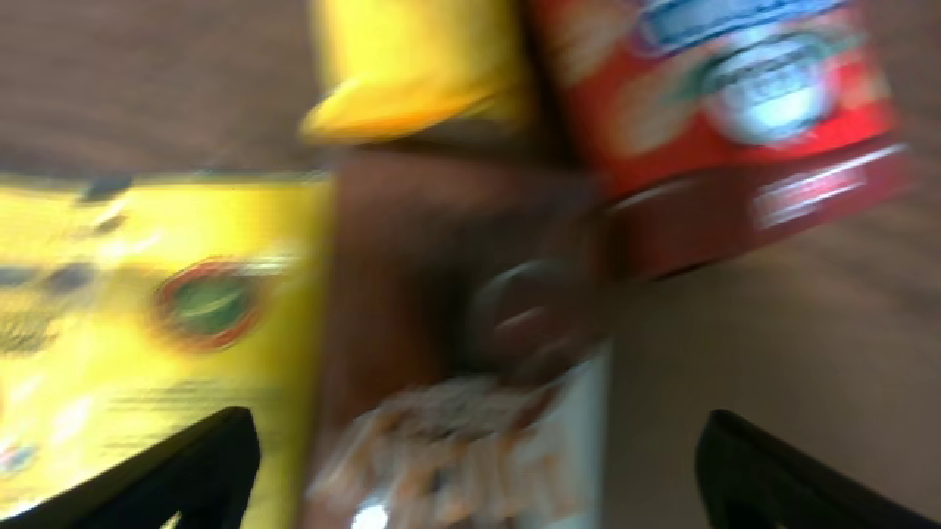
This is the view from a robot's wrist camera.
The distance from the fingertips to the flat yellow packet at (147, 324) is 0.088 m.
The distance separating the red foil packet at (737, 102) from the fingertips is 0.101 m.
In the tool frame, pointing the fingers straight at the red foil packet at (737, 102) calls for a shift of 0.066 m right and 0.057 m up.
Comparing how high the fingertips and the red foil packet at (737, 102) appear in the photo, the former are lower.
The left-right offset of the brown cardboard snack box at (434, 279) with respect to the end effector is 0.009 m left.
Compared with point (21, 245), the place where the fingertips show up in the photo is lower.
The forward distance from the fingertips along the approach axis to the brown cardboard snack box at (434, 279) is 0.036 m.
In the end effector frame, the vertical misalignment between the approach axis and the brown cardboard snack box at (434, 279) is 0.016 m up.
